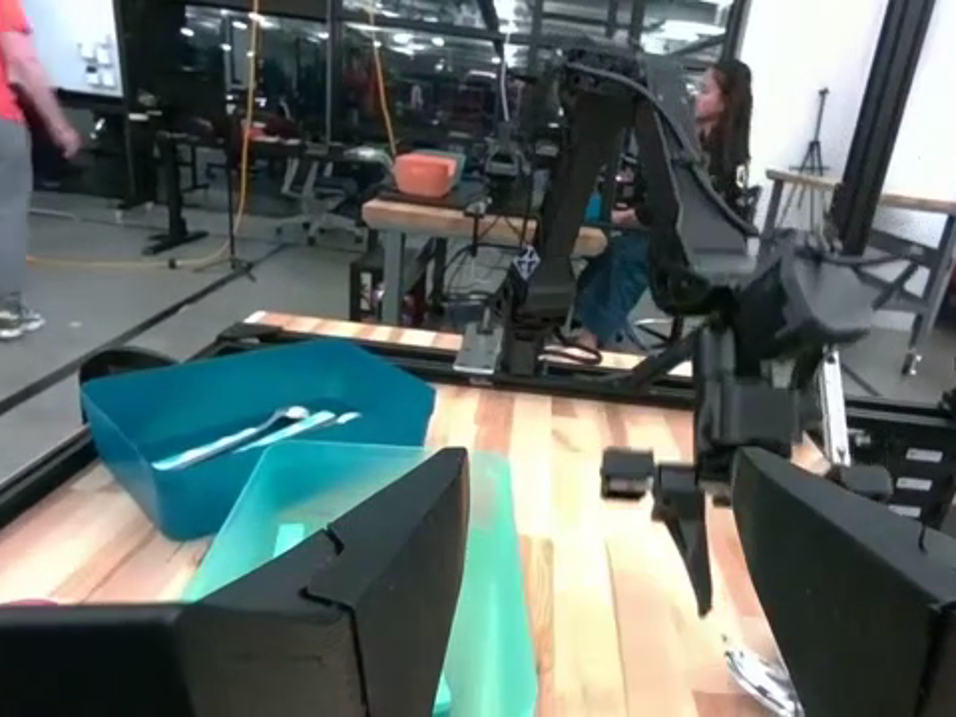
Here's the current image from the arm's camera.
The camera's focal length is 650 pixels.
[request] Which side of the fingers is the teal tray located at x=317, y=477 on, and how far over? Round it. Tell me briefly.
[reply] 19 cm to the left, roughly.
[request] How far must the end effector move forward until its tips are level with the teal tray located at x=317, y=477? Round it. Tell me briefly.
[reply] 34 cm ahead.
